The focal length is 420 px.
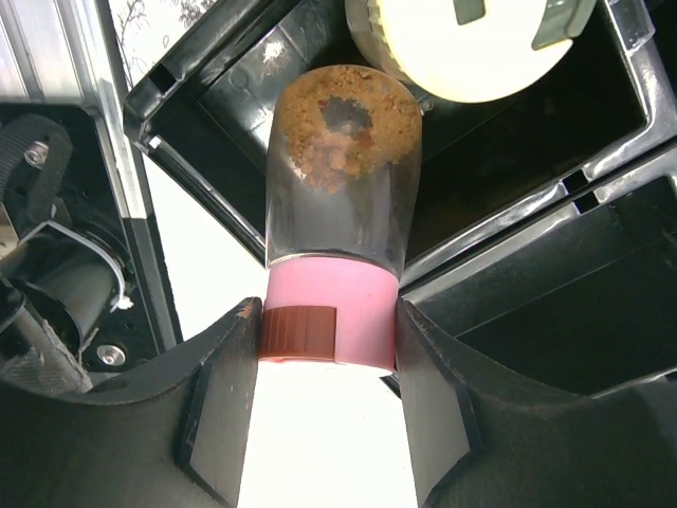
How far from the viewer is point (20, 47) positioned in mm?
204

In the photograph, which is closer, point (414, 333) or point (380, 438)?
point (414, 333)

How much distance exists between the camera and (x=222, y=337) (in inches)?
4.11

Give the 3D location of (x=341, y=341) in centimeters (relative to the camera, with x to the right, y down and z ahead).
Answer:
(0.3, 2.4, 12.1)

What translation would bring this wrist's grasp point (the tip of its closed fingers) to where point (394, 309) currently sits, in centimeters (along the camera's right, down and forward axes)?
(2.2, -0.1, -1.3)

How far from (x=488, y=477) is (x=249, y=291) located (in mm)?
228

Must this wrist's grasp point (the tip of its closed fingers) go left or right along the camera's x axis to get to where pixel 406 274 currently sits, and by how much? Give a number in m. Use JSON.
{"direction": "right", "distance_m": 0.032}

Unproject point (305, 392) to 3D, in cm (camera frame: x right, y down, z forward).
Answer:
(-2.0, 10.6, 32.7)

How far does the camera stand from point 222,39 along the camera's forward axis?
0.127m

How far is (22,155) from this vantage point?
22.8 centimetres

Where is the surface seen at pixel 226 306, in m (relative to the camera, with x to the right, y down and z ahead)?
(-0.071, 0.033, 0.284)

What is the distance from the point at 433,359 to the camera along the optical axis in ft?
0.299

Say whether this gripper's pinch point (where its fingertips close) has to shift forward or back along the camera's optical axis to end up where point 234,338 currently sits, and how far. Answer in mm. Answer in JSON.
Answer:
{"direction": "back", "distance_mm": 40}

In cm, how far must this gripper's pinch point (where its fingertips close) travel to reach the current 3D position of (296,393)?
20.1

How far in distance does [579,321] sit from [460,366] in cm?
19.3

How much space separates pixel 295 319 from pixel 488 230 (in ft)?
0.264

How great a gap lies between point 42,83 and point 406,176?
0.654ft

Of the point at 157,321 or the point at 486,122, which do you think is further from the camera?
the point at 157,321

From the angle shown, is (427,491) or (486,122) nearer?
(427,491)

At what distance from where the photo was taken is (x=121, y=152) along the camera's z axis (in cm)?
23.1

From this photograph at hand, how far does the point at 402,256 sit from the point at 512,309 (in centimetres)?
16.3

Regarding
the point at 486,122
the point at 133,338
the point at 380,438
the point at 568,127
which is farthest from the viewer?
the point at 380,438

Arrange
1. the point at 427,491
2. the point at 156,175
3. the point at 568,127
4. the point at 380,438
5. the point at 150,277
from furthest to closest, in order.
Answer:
the point at 380,438, the point at 150,277, the point at 156,175, the point at 568,127, the point at 427,491

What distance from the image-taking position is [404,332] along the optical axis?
0.124 m

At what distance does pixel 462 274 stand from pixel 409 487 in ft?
1.030

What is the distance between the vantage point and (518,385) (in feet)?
0.241

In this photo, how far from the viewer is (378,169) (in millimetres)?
136
